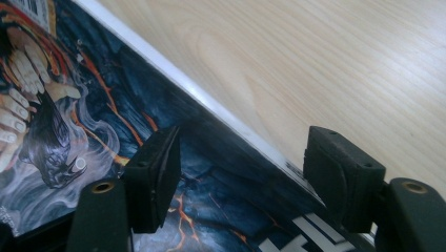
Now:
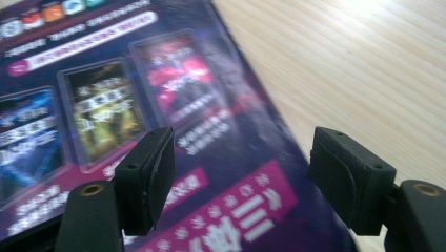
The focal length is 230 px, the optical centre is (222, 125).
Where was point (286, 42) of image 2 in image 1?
[355, 118]
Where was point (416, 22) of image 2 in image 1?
out of view
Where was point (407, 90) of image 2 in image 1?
out of view
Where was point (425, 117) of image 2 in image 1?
out of view
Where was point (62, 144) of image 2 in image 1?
hidden
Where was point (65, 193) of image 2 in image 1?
hidden
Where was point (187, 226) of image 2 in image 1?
out of view
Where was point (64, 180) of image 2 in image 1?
hidden
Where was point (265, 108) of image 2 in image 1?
hidden
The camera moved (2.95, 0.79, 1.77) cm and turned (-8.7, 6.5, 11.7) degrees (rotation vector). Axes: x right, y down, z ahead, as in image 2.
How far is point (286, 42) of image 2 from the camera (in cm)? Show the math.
In image 1: (355, 118)
Lens distortion: small
Corrected for the turn = (355, 118) rotated by (8.7, -6.5, -11.7) degrees = (318, 61)
Parallax in x = 318 - 286 = 32 px
Pixels from centre = 318 - 222 = 96 px
Depth = (focal length * move right - pixels from centre * move ahead) / parallax = (230 * 2.95 - 96 * 1.77) / 32 = (678.5 - 169.92) / 32 = 508.58 / 32 = 15.9 cm
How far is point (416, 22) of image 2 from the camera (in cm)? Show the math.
In image 1: out of view, so can't triangulate
Estimated depth ≈ 16.3 cm
